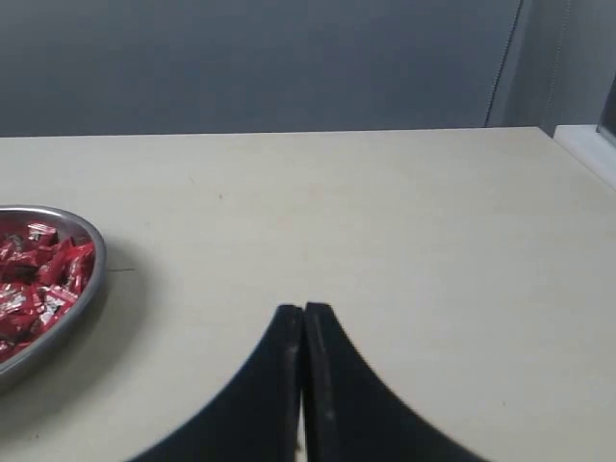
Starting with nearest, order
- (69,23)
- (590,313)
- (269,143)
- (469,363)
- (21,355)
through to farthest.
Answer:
(21,355) → (469,363) → (590,313) → (269,143) → (69,23)

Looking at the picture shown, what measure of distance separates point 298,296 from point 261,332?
0.048 m

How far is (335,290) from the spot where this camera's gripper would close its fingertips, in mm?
283

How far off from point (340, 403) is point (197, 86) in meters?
0.803

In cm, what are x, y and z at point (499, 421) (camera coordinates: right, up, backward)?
(12.1, -13.2, -30.0)

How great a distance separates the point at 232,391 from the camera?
77mm

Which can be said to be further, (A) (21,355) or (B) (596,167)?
(B) (596,167)

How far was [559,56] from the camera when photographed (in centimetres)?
74.8

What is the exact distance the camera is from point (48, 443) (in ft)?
0.941

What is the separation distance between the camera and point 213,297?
392 mm

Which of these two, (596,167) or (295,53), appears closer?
(596,167)

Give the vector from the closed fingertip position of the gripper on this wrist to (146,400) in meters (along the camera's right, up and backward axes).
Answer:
(-0.103, -0.092, -0.191)

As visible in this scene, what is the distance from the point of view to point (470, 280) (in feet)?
1.351

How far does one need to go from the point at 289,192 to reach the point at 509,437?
12.90 inches

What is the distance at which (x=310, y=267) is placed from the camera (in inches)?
16.78

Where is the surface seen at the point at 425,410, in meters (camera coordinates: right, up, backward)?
(0.077, -0.128, -0.306)

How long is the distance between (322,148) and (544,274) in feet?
1.043

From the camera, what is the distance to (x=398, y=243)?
45.7 centimetres

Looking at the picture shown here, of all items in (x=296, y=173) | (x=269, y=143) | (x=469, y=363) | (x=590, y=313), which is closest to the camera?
(x=469, y=363)

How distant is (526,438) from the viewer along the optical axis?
0.953 feet

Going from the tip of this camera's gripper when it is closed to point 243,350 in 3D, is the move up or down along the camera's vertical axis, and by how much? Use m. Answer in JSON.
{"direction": "down", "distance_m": 0.070}

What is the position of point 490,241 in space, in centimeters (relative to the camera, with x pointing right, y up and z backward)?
(17.8, -3.0, -46.0)

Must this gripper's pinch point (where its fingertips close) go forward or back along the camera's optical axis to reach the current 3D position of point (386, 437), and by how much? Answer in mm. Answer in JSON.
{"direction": "back", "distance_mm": 56}

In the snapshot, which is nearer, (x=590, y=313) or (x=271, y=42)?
(x=590, y=313)

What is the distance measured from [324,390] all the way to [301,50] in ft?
2.554

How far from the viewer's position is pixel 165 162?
23.62 inches

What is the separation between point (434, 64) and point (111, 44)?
54.0cm
